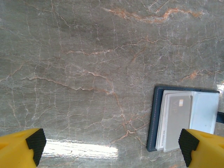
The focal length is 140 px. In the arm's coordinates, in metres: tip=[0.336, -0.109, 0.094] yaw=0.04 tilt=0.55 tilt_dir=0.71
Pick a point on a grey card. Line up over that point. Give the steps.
Grey card: pixel (178, 117)
Going straight down, the gripper lands at: (83, 105)
Error right in the picture ≈ 0.151 m
Error up in the picture ≈ -0.036 m
Picture right, in the arm's axes = (cos(yaw), sin(yaw)) = (cos(0.04), sin(0.04)) = (0.999, 0.040)
Picture up, in the arm's axes = (-sin(yaw), cos(yaw)) = (-0.040, 0.999)
Move = error right · picture right + error up · picture up = 0.151 · (0.999, 0.040) + (-0.036) · (-0.040, 0.999) = (0.152, -0.030) m
Target = tip + move = (0.336, -0.109) + (0.152, -0.030) = (0.488, -0.139) m
Distance to move = √(0.152² + (-0.030)²) = 0.155 m
Already lined up (within 0.02 m)? 0.155 ≥ 0.02, so no
